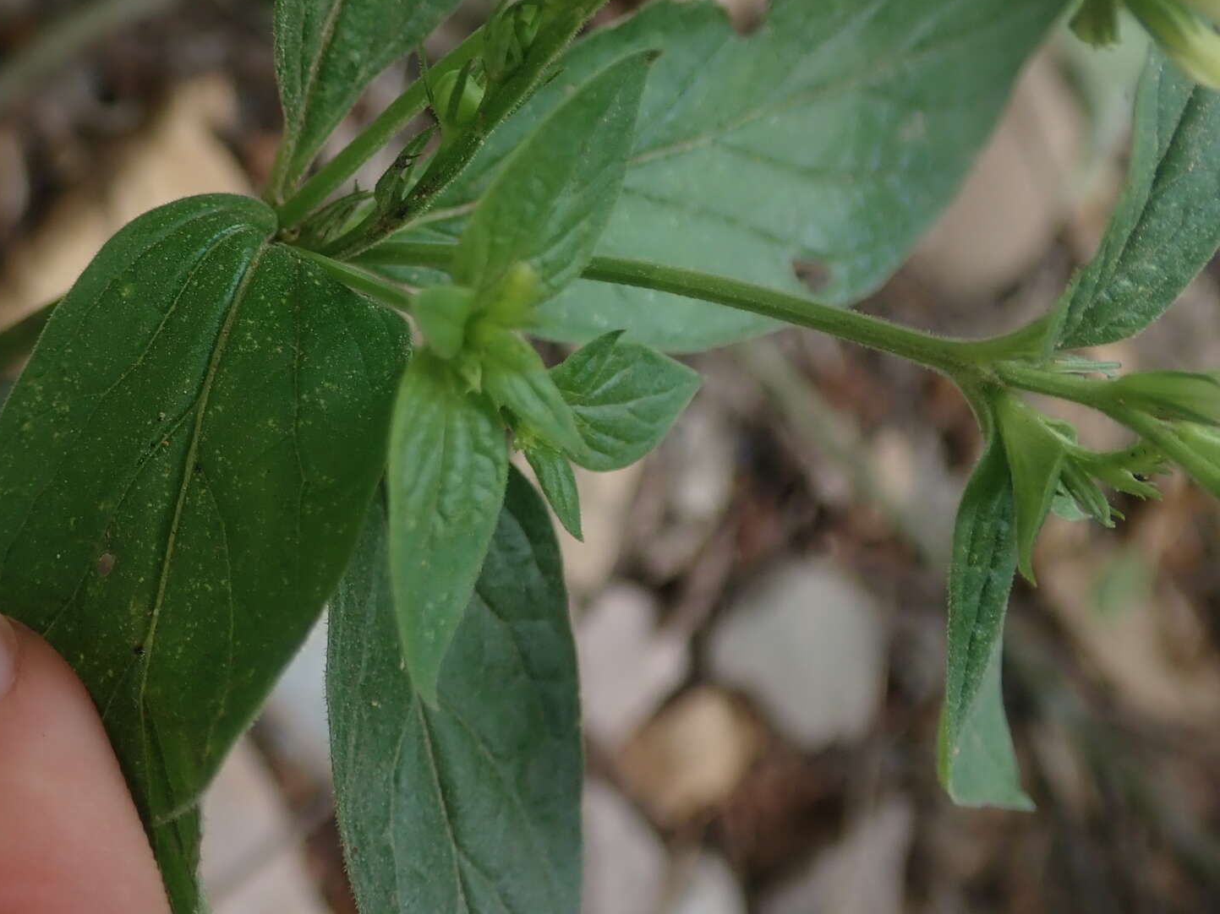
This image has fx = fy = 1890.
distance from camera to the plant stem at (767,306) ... 3.9 inches
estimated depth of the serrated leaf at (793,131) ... 5.1 inches
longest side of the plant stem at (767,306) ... 1.4 inches
